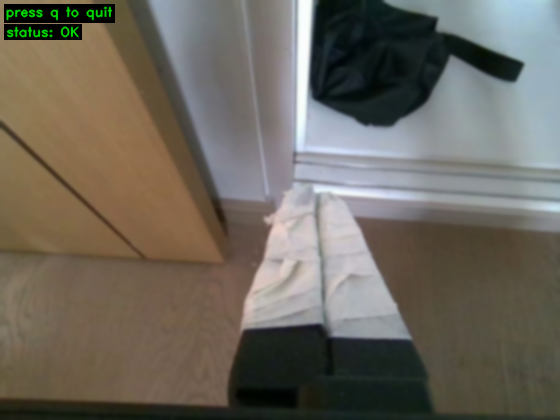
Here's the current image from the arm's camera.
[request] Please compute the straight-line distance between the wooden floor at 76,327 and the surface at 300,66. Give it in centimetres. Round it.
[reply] roughly 61 cm
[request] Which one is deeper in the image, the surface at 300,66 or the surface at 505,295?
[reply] the surface at 505,295
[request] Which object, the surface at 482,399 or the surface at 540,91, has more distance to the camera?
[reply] the surface at 540,91
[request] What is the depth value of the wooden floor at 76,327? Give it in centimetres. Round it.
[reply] roughly 69 cm
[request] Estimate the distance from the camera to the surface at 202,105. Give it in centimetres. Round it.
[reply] roughly 49 cm
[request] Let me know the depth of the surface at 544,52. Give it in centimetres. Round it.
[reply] roughly 87 cm
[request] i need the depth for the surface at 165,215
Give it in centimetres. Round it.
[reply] roughly 53 cm
